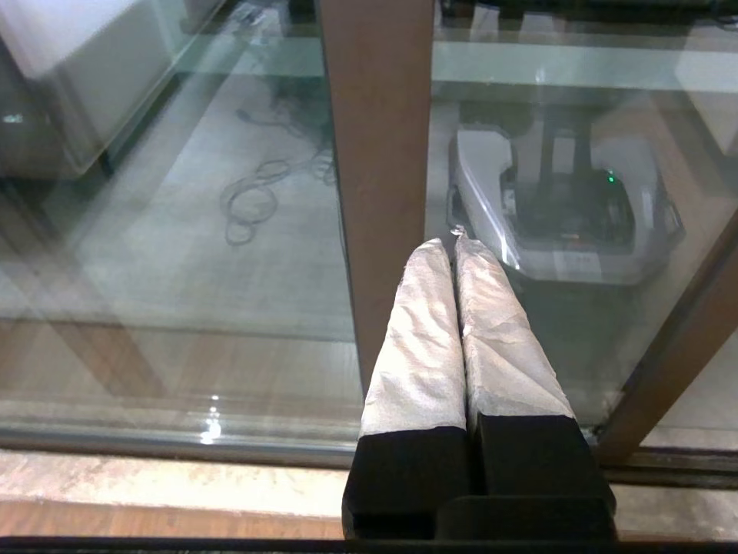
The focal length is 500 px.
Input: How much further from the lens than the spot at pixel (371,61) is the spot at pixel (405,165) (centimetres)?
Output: The depth of the spot at pixel (405,165) minus the depth of the spot at pixel (371,61) comes out to 3.7 cm.
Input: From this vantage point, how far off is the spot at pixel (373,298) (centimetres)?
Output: The spot at pixel (373,298) is at a depth of 30.2 cm.
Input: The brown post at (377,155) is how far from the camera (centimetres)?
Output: Looking through the camera, the brown post at (377,155) is about 21.4 cm away.
